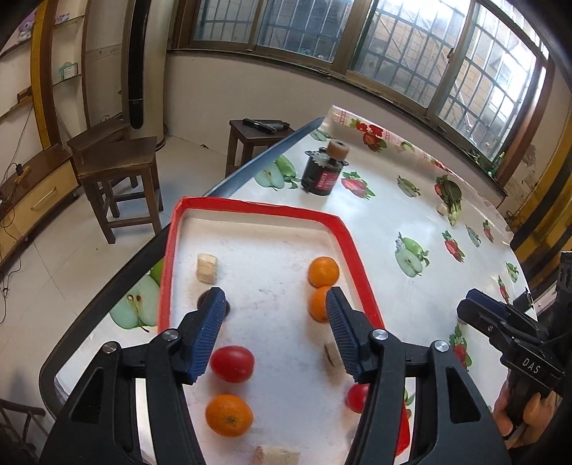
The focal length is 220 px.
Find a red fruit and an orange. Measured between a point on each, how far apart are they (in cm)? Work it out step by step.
Red fruit: pixel (231, 362), depth ≈ 13.9 cm
Orange: pixel (324, 270), depth ≈ 22.1 cm
Difference across the image ≈ 10.0 cm
Depth difference = 22.1 - 13.9 = 8.2 cm
Total distance = √(difference across the image² + depth difference²) = √(10.0² + 8.2²) = 12.9 cm
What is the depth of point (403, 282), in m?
0.278
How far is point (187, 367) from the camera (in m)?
0.062
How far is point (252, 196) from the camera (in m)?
0.301
